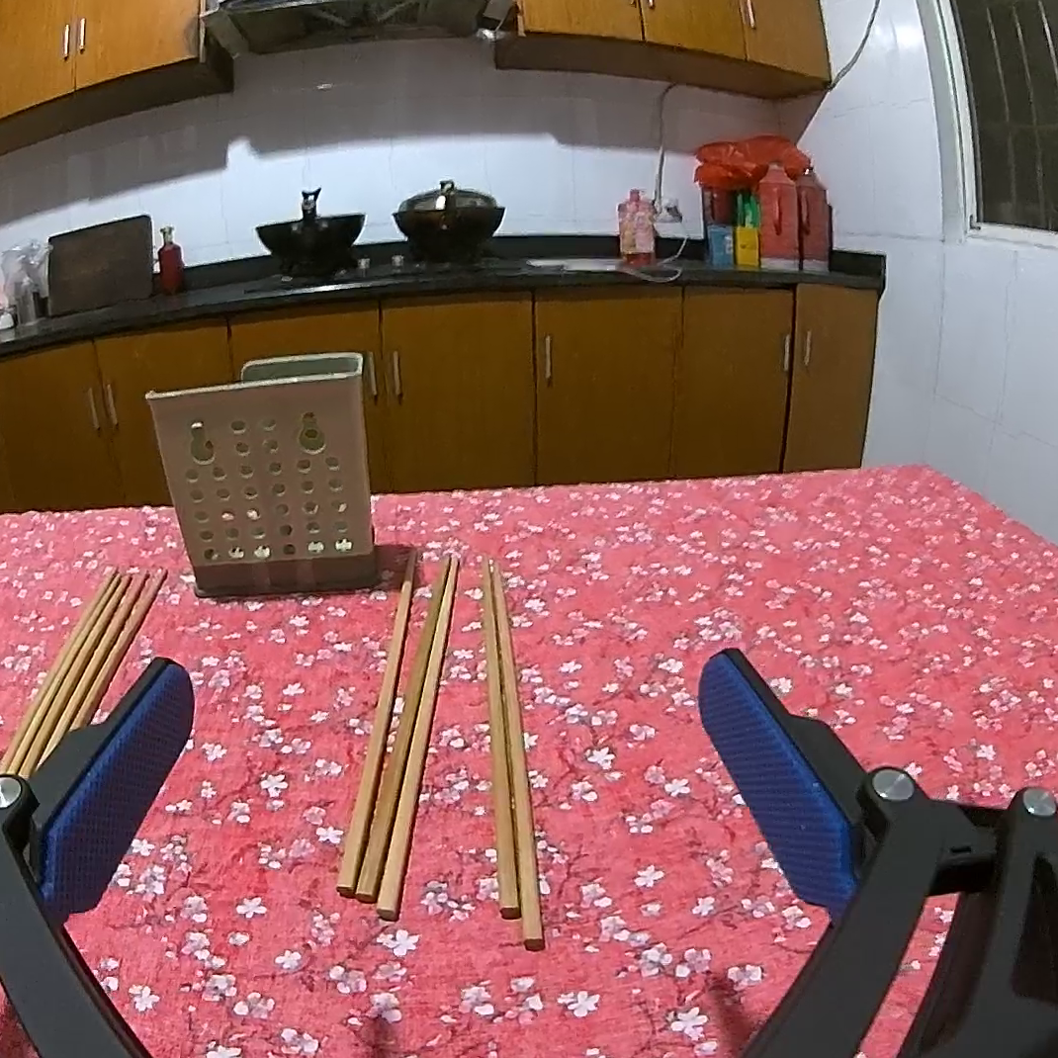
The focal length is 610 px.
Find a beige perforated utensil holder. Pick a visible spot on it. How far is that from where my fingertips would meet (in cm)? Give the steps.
Where the fingertips would meet: pixel (452, 652), depth ≈ 12.9 cm
Beige perforated utensil holder: pixel (264, 455), depth ≈ 35.3 cm
Ahead = object depth − fingertip depth = 35.3 − 12.9 = 22.4 cm
Right of the fingertips ≈ -11.1 cm
Down from the fingertips ≈ -5.4 cm
Straight-line distance = √(ahead² + right² + down²) = √(22.4² + (-11.1)² + (-5.4)²) = 25.6 cm
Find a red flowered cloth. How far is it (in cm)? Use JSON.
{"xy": [891, 602], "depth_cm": 32.4}
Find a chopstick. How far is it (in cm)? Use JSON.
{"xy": [401, 830], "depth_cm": 21.1}
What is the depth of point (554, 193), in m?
1.866
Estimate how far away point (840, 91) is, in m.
1.408
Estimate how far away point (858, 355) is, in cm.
157.6
